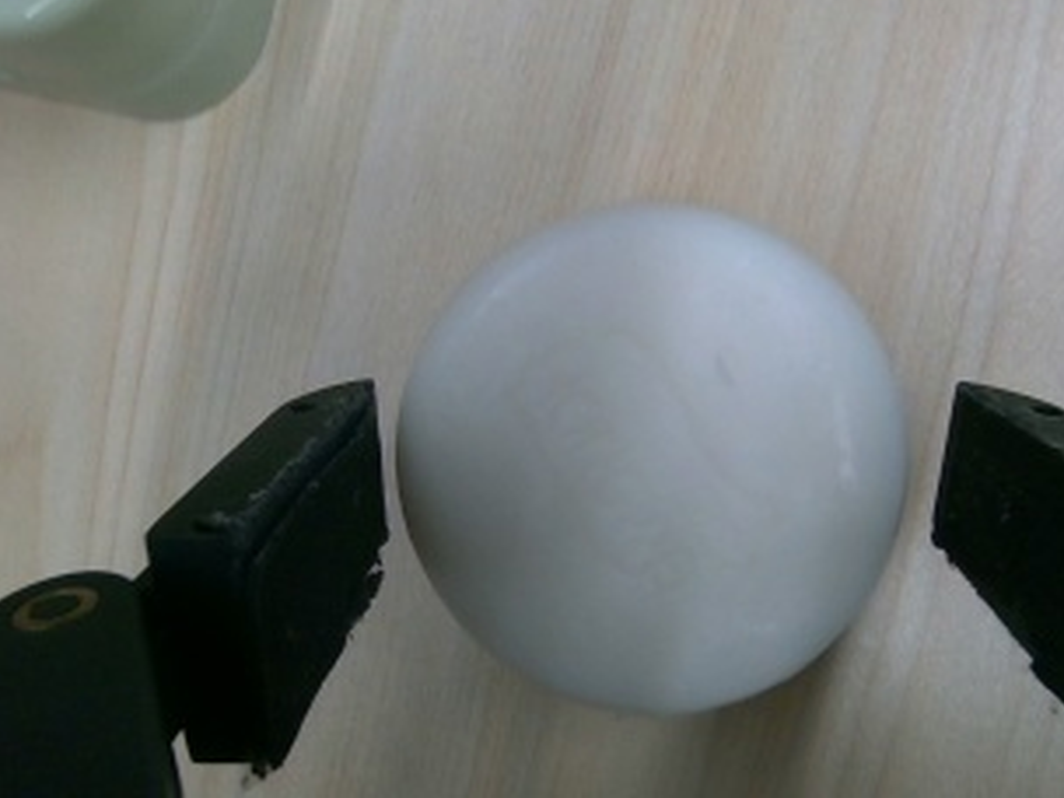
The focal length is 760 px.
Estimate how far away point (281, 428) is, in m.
0.083
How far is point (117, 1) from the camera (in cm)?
10.3
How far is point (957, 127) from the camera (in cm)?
12.1
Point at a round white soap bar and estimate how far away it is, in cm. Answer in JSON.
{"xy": [652, 421], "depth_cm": 9.1}
